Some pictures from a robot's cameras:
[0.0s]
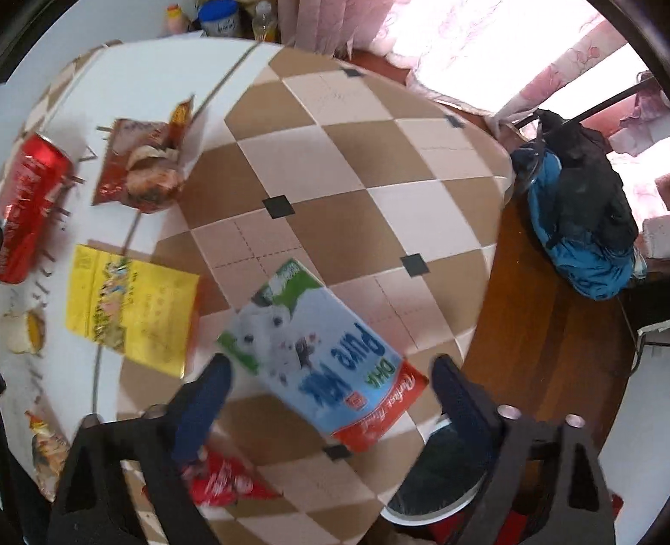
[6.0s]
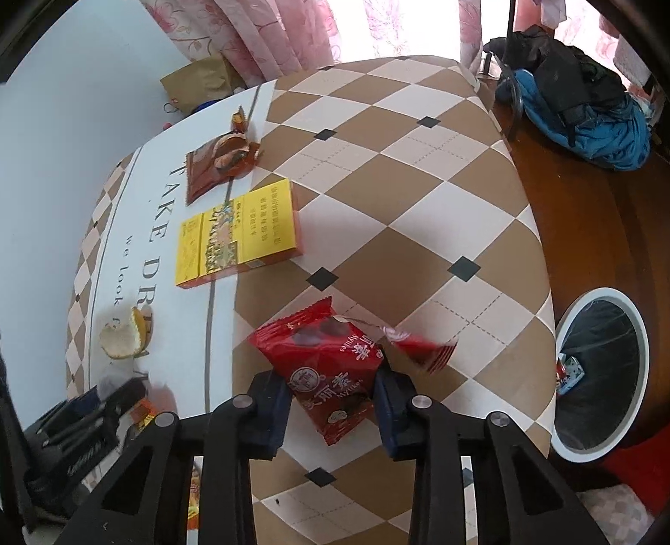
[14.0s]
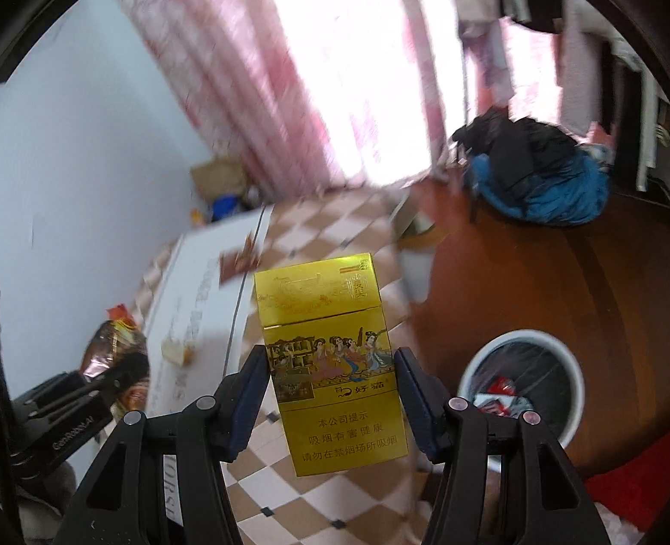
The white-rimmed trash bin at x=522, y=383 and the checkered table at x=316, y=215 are 569mm apart.
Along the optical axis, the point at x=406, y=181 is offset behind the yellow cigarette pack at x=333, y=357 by 926mm.
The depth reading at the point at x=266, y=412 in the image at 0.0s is 128mm.
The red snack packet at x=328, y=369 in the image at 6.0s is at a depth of 97mm.
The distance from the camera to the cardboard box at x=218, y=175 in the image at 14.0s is 1057mm.
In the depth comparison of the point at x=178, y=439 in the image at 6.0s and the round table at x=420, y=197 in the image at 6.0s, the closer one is the point at x=178, y=439 in the image at 6.0s.
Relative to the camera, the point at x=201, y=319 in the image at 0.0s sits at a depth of 128mm.
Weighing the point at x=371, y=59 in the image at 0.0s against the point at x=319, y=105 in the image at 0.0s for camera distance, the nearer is the point at x=319, y=105 in the image at 0.0s.
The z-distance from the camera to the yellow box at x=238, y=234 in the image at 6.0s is 166mm.
